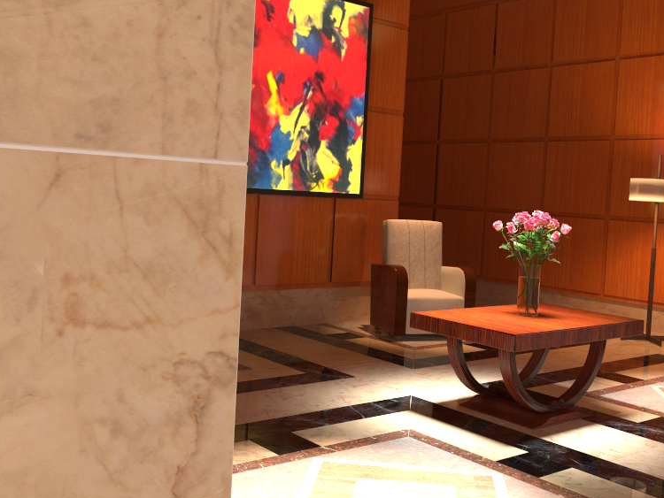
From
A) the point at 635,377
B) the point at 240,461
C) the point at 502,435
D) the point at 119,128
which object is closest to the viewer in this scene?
the point at 119,128

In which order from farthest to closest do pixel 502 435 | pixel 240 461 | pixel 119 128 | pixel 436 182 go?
pixel 436 182 > pixel 502 435 > pixel 240 461 > pixel 119 128

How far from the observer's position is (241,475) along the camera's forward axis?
10.6ft

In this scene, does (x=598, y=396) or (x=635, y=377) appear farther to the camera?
(x=635, y=377)

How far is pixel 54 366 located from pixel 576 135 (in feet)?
26.2

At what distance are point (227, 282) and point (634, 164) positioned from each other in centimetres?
748

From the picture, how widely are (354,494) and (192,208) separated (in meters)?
2.51

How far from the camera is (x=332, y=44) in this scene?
6.68 m

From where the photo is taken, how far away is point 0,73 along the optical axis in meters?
0.67

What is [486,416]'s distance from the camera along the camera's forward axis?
4.28 metres

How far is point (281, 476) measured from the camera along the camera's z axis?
10.6ft

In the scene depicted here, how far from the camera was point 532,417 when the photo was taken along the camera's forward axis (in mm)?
4200

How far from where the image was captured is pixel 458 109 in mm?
9400

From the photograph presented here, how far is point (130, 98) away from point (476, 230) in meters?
8.65

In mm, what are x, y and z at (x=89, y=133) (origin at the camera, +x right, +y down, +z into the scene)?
(-223, -107, 725)

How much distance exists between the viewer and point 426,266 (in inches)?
269

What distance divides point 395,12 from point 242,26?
6.68 metres

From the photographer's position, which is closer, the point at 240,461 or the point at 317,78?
the point at 240,461

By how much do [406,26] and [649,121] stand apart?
2517mm

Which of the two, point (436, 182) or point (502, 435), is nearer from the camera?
point (502, 435)

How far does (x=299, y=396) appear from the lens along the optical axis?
449 cm

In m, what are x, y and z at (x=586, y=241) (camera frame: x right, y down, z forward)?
(2.62, -0.07, 8.03)

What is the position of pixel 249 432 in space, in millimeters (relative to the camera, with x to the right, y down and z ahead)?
(-396, 877, 3800)
